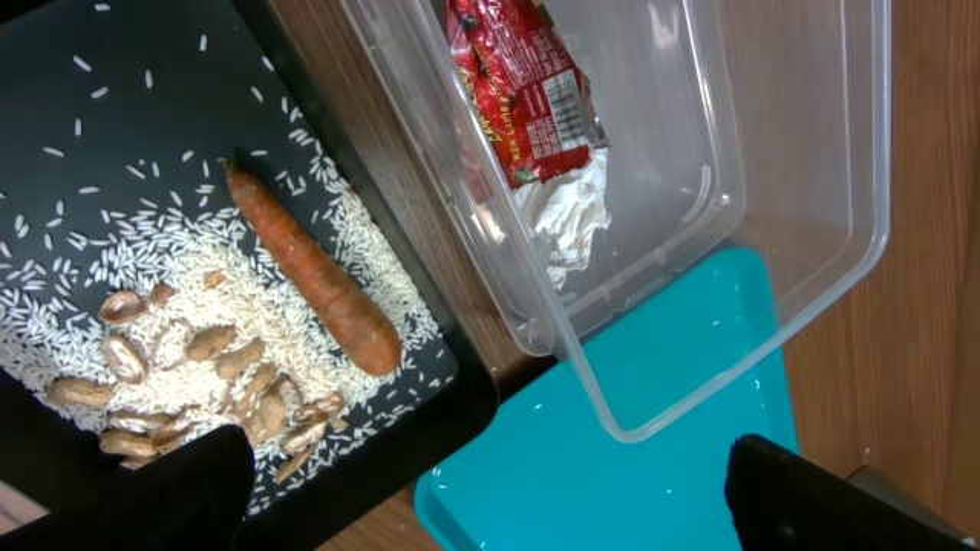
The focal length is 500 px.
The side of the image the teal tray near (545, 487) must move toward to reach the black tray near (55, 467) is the left.
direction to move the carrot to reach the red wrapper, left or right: right
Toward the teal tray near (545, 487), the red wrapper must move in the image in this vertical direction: down.
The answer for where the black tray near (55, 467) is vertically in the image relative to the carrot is down.
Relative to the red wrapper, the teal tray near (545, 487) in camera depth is farther.
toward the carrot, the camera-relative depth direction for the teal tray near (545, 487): closer
